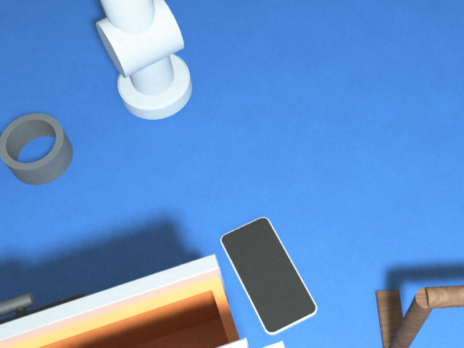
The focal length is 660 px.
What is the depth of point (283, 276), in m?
0.886
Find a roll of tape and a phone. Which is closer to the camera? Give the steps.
Roll of tape: at (28, 133), depth ≈ 102.2 cm
Phone: at (268, 276), depth ≈ 88.8 cm
Comparison: 88.8 < 102.2
Closer: phone
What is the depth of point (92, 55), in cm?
111.0
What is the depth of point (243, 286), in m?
0.886
